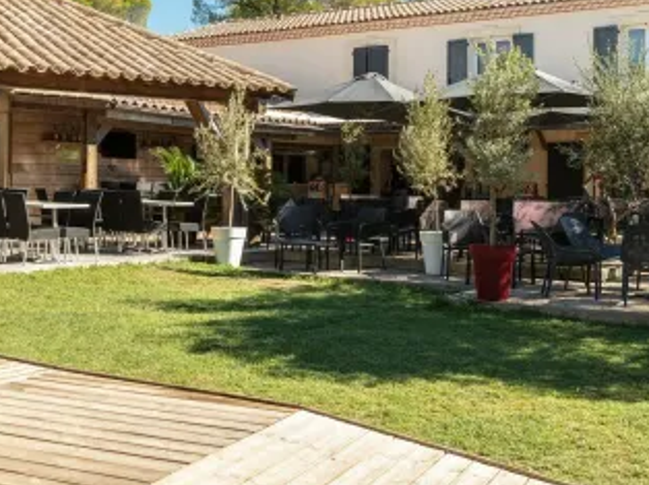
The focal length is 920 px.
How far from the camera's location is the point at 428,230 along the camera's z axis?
12.7m

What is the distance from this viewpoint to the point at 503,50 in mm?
22478

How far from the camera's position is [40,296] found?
9.48 m

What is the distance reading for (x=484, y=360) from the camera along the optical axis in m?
6.94

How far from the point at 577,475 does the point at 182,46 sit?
40.0 ft

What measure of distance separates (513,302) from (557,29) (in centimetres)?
1411

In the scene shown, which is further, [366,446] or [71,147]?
[71,147]

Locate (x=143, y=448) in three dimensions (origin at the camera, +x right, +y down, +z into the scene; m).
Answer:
(-0.81, 0.92, 4.23)

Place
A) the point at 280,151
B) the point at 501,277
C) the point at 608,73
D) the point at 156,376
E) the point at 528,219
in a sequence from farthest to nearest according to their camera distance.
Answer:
the point at 280,151 → the point at 608,73 → the point at 528,219 → the point at 501,277 → the point at 156,376

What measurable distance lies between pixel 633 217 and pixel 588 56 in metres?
8.76

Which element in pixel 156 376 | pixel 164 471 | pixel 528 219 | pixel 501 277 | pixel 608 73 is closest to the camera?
pixel 164 471

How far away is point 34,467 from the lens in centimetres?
395

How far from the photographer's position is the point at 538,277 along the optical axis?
39.2ft

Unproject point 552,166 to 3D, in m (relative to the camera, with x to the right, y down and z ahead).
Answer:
(5.59, -1.88, 22.39)

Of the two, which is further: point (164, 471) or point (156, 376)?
point (156, 376)

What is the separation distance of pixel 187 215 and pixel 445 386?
10966mm

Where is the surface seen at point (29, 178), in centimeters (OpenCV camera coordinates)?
(-520, -114, 1626)

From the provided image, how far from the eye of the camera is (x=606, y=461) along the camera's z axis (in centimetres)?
453

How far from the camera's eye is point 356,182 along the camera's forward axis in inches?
835

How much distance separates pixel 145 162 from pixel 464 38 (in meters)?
9.14

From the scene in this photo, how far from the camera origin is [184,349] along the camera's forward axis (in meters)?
7.00

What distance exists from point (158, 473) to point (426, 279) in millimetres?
7818

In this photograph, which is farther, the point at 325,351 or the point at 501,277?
the point at 501,277
